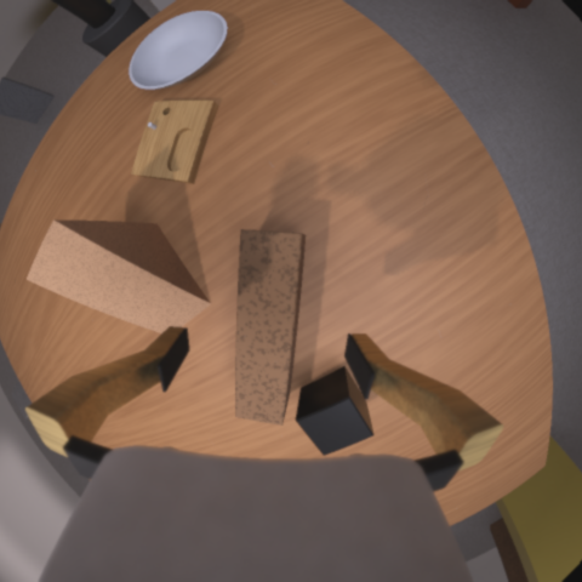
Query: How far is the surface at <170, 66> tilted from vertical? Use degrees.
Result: 90°.
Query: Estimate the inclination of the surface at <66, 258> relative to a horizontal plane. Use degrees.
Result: 51°.
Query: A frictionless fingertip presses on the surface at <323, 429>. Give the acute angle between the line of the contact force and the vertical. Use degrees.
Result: 0°.
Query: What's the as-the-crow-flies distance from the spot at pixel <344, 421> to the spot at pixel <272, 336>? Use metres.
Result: 0.079 meters.
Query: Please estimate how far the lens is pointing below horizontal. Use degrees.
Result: 77°.
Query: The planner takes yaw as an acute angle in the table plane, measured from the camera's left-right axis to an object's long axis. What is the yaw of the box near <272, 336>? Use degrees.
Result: 85°.
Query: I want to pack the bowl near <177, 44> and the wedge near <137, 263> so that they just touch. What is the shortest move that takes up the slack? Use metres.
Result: 0.119 meters.
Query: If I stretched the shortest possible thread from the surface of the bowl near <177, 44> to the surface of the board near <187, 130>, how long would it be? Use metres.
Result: 0.012 meters.
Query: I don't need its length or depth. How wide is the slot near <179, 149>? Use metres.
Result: 0.017 meters.
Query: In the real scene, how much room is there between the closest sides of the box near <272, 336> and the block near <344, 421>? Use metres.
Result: 0.008 meters.
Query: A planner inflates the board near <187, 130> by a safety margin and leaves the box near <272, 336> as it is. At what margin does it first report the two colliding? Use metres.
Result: 0.068 meters.
